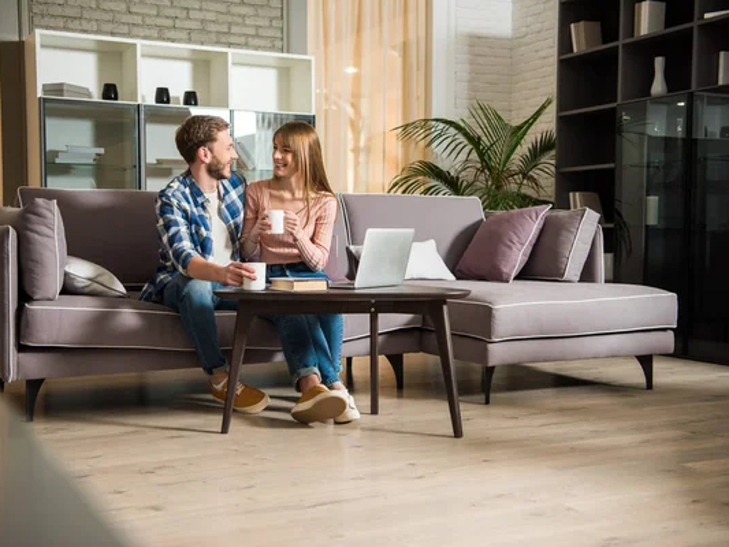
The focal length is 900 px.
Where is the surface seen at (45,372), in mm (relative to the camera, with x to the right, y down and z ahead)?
(-1024, 319, 2867)

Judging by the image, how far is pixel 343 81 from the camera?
20.3 feet

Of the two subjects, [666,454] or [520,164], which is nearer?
[666,454]

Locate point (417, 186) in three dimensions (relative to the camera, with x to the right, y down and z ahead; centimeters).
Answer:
(36, -58, 603)

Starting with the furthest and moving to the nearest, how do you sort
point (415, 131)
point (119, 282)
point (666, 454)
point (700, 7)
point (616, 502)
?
1. point (415, 131)
2. point (700, 7)
3. point (119, 282)
4. point (666, 454)
5. point (616, 502)

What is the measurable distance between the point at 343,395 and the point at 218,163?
3.01 ft

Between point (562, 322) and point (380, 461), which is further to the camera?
point (562, 322)

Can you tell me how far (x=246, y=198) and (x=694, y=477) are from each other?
5.64 feet

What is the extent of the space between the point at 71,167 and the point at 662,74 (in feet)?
11.0

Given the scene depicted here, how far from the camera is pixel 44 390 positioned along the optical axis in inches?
140

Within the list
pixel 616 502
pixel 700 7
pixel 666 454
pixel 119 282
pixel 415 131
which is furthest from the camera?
pixel 415 131

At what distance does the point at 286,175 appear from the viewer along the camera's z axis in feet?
10.2

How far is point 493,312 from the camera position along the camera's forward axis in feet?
10.5

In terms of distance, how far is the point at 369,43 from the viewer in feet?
20.6

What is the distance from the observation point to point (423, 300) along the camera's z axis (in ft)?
8.85

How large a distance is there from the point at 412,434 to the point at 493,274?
130 centimetres

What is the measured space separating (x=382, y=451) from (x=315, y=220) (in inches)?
35.9

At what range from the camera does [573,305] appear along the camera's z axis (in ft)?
11.1

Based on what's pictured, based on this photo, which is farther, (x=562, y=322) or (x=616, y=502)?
(x=562, y=322)

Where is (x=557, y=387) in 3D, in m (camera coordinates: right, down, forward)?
(0.78, 0.46, 3.67)

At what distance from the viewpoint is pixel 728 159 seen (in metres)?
4.28

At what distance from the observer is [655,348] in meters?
3.60

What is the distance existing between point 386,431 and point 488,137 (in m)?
3.60
